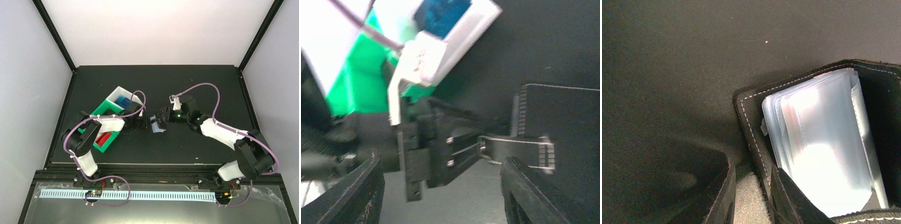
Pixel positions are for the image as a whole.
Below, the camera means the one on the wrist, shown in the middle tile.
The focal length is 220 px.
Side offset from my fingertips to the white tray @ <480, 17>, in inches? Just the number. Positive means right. +1.7
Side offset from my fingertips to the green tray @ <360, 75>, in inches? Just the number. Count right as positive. -5.7
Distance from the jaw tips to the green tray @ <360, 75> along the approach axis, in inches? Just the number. 11.7
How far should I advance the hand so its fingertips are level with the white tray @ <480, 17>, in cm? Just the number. 18.0
